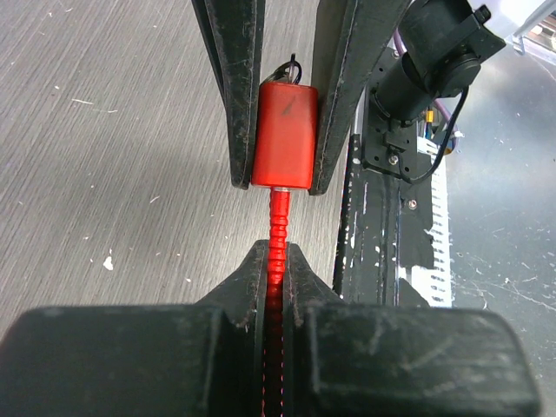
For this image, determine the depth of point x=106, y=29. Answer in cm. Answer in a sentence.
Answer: Point x=106, y=29 has a depth from the camera of 34.4 cm.
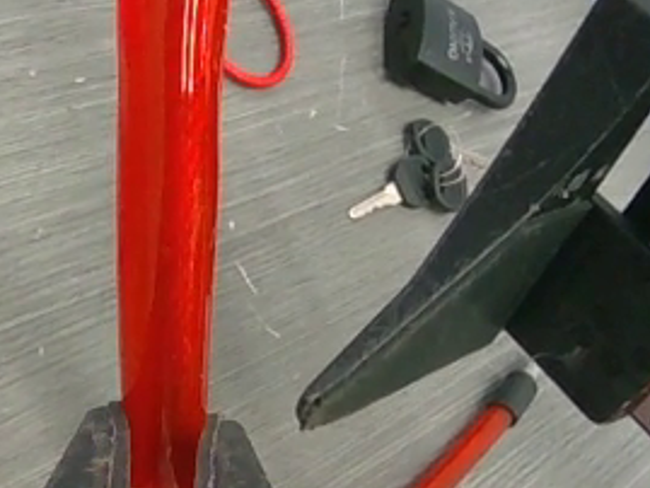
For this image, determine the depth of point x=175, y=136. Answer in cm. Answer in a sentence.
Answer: Point x=175, y=136 has a depth from the camera of 11.4 cm.
